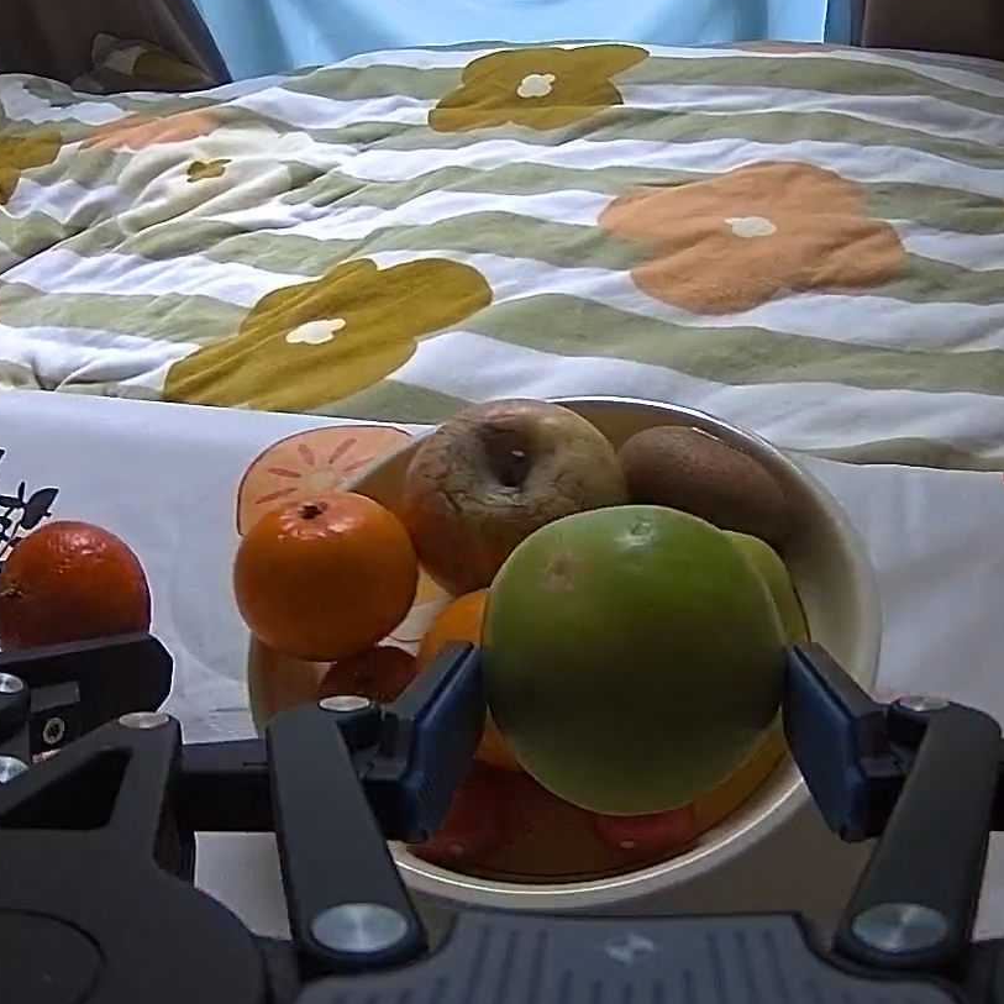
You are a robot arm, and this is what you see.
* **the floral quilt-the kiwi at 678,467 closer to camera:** kiwi
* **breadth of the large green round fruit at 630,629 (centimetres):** 4.3
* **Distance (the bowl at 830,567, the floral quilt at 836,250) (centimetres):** 58.4
